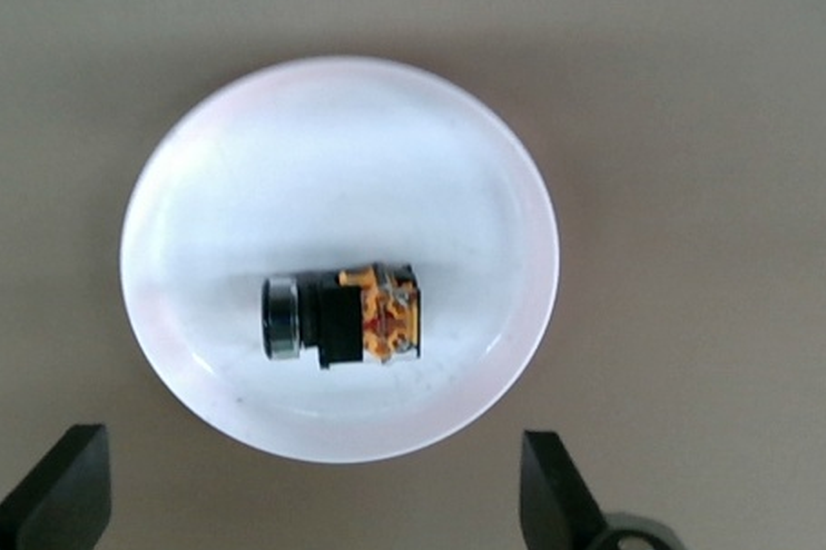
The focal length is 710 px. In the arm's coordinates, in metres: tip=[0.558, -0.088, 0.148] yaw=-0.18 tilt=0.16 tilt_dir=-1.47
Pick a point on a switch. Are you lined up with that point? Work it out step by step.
Switch: at (345, 316)
Where the gripper would land: (323, 234)
Error right in the picture ~ 0.008 m
Error up in the picture ~ -0.026 m
Picture right, in the arm's axes = (cos(yaw), sin(yaw)) = (cos(-0.18), sin(-0.18)) = (0.984, -0.179)
Picture up, in the arm's axes = (-sin(yaw), cos(yaw)) = (0.179, 0.984)
Move = error right * picture right + error up * picture up = 0.008 * (0.984, -0.179) + (-0.026) * (0.179, 0.984) = (0.003, -0.027) m
Target = tip + move = (0.558, -0.088) + (0.003, -0.027) = (0.561, -0.115) m
Distance to move = sqrt(0.003**2 + (-0.027)**2) = 0.027 m
Lined up (within 0.02 m)? 0.027 >= 0.02, so no
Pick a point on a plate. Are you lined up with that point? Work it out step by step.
Plate: at (327, 162)
Where the gripper would land: (323, 234)
Error right in the picture ~ 0.002 m
Error up in the picture ~ 0.033 m
Picture right, in the arm's axes = (cos(yaw), sin(yaw)) = (cos(-0.18), sin(-0.18)) = (0.984, -0.179)
Picture up, in the arm's axes = (-sin(yaw), cos(yaw)) = (0.179, 0.984)
Move = error right * picture right + error up * picture up = 0.002 * (0.984, -0.179) + 0.033 * (0.179, 0.984) = (0.008, 0.032) m
Target = tip + move = (0.558, -0.088) + (0.008, 0.032) = (0.566, -0.056) m
Distance to move = sqrt(0.008**2 + 0.032**2) = 0.033 m
Lined up (within 0.02 m)? 0.033 >= 0.02, so no
